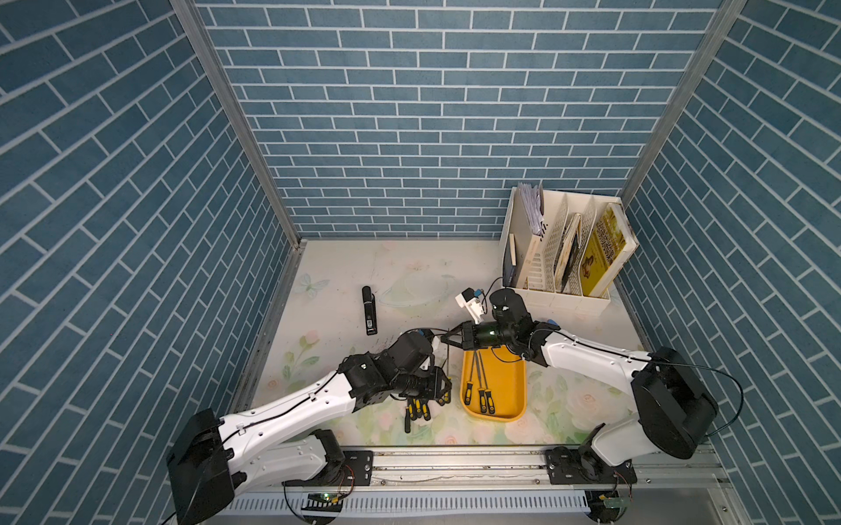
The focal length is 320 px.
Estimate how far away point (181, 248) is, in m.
0.713
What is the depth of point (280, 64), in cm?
81.0
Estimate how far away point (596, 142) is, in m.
0.978
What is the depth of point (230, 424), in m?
0.432
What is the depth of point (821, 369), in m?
0.558
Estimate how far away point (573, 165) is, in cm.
103.6
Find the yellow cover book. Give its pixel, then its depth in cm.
(614, 244), 90.1 cm
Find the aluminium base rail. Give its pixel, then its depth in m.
(651, 483), 0.734 m
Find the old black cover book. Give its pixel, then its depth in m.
(565, 267), 1.039 m
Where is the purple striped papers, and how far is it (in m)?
(531, 195), 0.936 m
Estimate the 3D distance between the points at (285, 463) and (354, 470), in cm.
24.7
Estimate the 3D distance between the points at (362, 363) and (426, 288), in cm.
55.0
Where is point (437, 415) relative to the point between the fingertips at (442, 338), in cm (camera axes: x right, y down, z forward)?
-1.1, 20.4, 2.6
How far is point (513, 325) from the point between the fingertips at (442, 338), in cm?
20.8
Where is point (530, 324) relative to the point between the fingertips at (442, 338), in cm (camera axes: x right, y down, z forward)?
18.9, -5.5, -11.3
